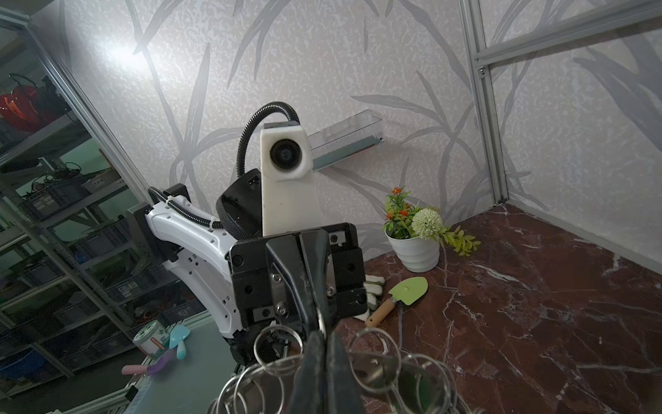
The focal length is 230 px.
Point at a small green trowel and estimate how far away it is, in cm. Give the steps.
Position in the image: (410, 289)
Opposite edges: (365, 323), (425, 278)
Apparent size = sqrt((425 - 365)^2 + (323 - 278)^2) = 75 px
Physical size ≈ 18.7 cm
Distance = focal length * physical size / apparent size = 230 * 18.7 / 75 = 57.3 cm
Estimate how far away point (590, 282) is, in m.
0.420
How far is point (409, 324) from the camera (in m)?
0.504
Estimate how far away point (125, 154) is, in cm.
70.7
